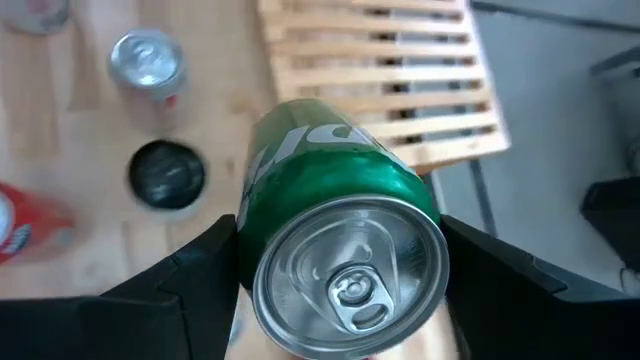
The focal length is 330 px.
[request] Which is the more distant of the surface at (399, 100) and the surface at (246, 200)? Format: JSON
[reply] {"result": "surface at (399, 100)"}
[request] What's the length of the vector from the surface at (558, 234) to the surface at (175, 263)? In millimeters, please. Format: JSON
[reply] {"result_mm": 2323}
[request] What's the camera depth reading for the surface at (81, 252)? In millimeters, please. Format: JSON
[reply] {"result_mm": 332}
[request] Find the distance between the surface at (276, 46) and the camera. In millimeters, please. Format: JSON
[reply] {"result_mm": 273}
[request] Compute the norm of the vector from the surface at (276, 46) to the surface at (246, 200). In millimeters, please. Format: JSON
[reply] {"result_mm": 213}
[request] From this vantage point, how far off is the surface at (175, 263)? In millimeters, please. Format: JSON
[reply] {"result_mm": 72}
[request] At what distance from the camera does the surface at (91, 337) appear? In millimeters, please. Format: JSON
[reply] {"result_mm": 40}
